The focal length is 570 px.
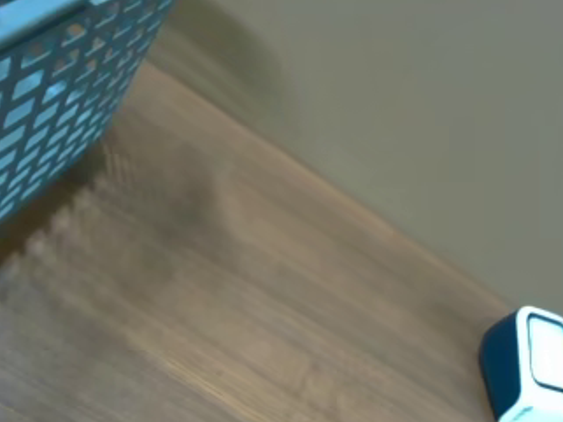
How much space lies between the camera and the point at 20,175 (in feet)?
1.369

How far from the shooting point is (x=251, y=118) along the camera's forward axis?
770 mm

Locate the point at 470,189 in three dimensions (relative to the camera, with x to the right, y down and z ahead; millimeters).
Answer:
(242, -27, 728)

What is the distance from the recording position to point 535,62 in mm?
618

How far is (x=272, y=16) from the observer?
684 mm

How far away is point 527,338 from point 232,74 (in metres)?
0.478

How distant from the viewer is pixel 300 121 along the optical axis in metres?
0.750

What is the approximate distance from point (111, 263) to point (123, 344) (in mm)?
84

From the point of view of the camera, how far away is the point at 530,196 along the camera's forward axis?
2.316ft

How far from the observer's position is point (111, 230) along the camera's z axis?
0.554 meters

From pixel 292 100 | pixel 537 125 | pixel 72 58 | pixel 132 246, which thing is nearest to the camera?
pixel 72 58

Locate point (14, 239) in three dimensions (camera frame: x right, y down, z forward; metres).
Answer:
(-0.232, 0.025, 0.495)

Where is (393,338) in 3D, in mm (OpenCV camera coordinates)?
(127, 144, 640)

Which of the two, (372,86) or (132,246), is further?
(372,86)

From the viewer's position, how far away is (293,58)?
705 mm

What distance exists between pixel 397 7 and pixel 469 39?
87mm

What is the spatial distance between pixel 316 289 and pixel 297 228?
0.090 meters

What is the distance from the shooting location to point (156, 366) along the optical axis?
47.9cm

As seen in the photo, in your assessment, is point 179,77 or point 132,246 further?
point 179,77

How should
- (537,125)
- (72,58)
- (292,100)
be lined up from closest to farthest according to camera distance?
(72,58)
(537,125)
(292,100)

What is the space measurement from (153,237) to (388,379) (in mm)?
285

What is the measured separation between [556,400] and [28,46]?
60.7cm
